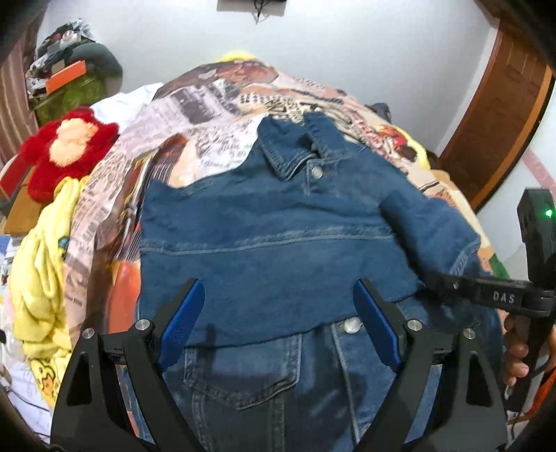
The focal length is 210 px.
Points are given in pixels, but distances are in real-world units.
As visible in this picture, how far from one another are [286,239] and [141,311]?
18.1cm

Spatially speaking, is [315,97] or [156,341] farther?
[315,97]

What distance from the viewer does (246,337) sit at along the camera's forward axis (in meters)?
0.18

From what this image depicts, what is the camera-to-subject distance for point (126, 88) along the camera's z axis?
1033mm

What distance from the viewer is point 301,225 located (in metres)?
0.25

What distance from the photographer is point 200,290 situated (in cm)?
10.5

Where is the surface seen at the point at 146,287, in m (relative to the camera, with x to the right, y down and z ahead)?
(-0.141, 0.068, 0.189)

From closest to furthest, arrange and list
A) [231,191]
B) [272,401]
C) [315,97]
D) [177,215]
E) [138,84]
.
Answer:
[272,401], [177,215], [231,191], [315,97], [138,84]

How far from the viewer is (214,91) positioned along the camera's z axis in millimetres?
499

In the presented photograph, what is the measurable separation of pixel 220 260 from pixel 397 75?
1841 millimetres

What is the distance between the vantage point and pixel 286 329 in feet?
0.58

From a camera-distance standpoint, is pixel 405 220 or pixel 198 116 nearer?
pixel 405 220

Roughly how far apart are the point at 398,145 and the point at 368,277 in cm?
43.4

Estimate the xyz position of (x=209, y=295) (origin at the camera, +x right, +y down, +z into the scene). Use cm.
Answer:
(-7.2, 7.4, 20.4)

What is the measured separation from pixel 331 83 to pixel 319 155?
55.30 inches

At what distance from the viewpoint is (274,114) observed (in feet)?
1.32

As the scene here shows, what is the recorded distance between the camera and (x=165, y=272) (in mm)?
200

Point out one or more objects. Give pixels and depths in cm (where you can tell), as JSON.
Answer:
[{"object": "red plush toy", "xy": [66, 146]}, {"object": "blue denim jacket", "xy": [278, 222], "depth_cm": 25.4}, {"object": "brown door", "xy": [500, 118]}, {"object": "printed cover", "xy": [209, 111], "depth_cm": 46.7}, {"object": "sleeve", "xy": [434, 229], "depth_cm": 22.7}, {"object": "yellow cloth", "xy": [41, 278]}]
